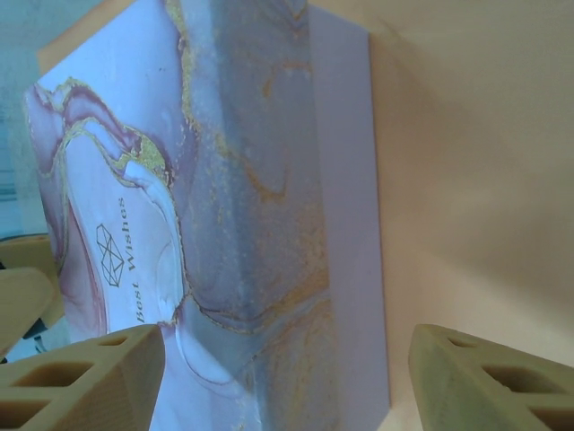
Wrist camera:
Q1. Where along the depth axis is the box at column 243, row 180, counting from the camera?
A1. 2.9 in.

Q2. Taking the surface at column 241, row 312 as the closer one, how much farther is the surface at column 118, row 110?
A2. Depth difference is 0.8 in.

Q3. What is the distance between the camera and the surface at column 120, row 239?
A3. Looks like 4.5 in.

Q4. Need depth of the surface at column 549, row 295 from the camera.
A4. The surface at column 549, row 295 sits about 3.9 in away.

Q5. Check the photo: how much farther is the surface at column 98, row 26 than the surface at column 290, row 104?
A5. 6.5 in farther.

